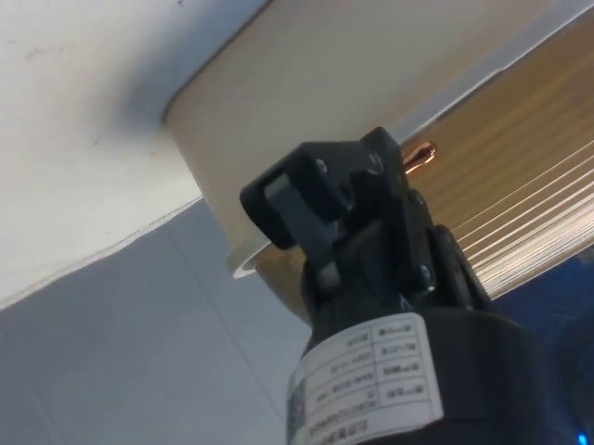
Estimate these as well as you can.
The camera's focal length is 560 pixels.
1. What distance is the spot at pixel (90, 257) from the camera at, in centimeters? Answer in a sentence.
From the viewpoint of this photo, the spot at pixel (90, 257) is 65.0 centimeters away.
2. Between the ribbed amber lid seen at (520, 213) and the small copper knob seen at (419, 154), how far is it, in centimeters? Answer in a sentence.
As the crow flies, the small copper knob seen at (419, 154) to the ribbed amber lid seen at (520, 213) is 7.8 centimeters.
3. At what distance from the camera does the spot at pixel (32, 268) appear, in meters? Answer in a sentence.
From the viewpoint of this photo, the spot at pixel (32, 268) is 0.579 meters away.
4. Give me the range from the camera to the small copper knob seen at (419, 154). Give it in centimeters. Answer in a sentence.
The depth of the small copper knob seen at (419, 154) is 34.2 centimeters.
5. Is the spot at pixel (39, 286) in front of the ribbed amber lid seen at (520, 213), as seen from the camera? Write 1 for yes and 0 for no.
0
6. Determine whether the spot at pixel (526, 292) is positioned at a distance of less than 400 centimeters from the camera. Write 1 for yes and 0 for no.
1
